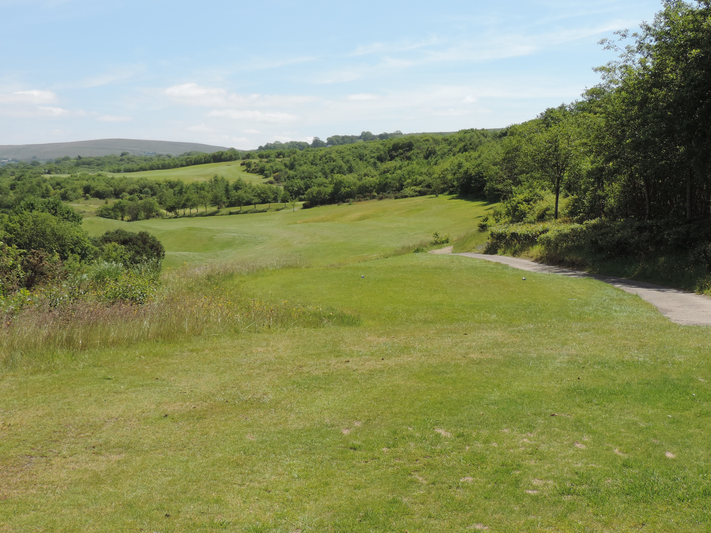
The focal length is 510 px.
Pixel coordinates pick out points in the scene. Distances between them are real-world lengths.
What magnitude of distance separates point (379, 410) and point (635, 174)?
29.7 meters

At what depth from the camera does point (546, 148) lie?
134 ft

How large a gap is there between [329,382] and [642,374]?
5.73m

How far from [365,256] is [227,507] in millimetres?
42454

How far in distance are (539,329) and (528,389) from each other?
5.77 meters

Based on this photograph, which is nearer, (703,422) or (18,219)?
(703,422)

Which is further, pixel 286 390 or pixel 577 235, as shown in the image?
pixel 577 235

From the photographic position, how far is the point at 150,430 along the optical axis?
7.11m

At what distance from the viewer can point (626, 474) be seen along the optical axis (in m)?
5.89

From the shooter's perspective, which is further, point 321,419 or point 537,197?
point 537,197

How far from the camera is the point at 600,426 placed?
728cm

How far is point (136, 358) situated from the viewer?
1082 centimetres

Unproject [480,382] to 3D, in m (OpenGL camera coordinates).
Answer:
(2.27, -2.12, -9.38)

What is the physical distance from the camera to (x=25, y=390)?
8.50 meters

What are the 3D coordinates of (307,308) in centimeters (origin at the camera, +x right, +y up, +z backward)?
(-158, -140, -1686)

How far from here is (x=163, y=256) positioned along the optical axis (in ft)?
214

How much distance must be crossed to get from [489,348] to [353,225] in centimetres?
6854

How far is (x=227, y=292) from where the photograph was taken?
21.7 meters

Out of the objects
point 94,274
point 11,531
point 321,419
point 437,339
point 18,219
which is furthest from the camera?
point 18,219

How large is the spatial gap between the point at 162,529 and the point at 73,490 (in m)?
1.35

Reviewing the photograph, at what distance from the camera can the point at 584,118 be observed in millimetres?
38934

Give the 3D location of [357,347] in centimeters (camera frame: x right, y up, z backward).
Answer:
(4, -195, -1231)

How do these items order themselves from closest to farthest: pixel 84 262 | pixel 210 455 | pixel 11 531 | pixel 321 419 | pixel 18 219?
pixel 11 531
pixel 210 455
pixel 321 419
pixel 84 262
pixel 18 219
